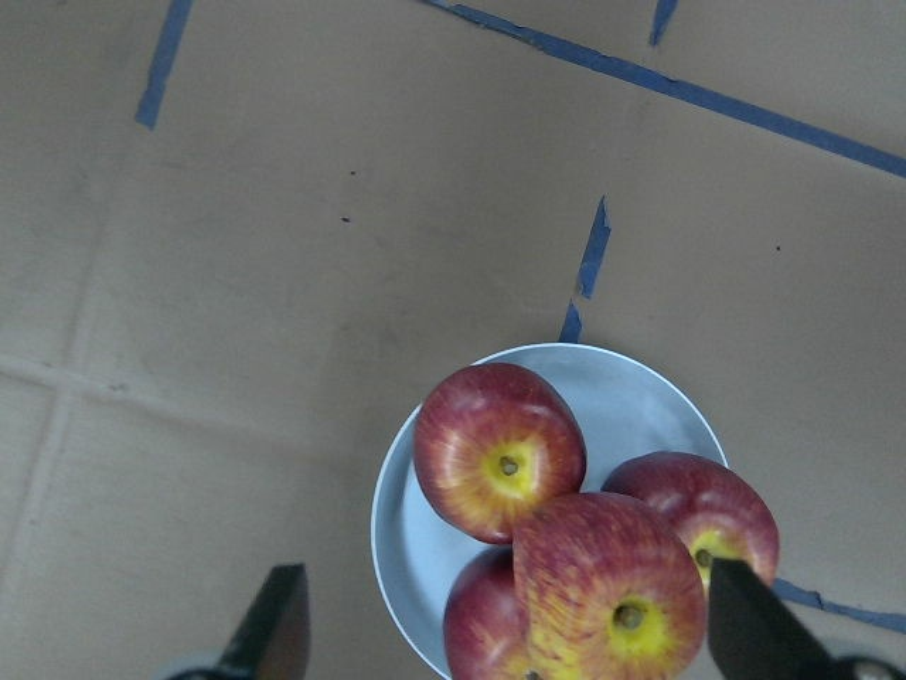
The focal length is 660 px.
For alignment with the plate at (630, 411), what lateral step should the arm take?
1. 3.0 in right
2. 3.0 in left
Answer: 1
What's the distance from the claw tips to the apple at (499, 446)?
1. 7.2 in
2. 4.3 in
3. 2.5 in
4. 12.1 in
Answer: 2
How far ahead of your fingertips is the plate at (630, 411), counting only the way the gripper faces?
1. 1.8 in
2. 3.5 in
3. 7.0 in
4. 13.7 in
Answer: 3
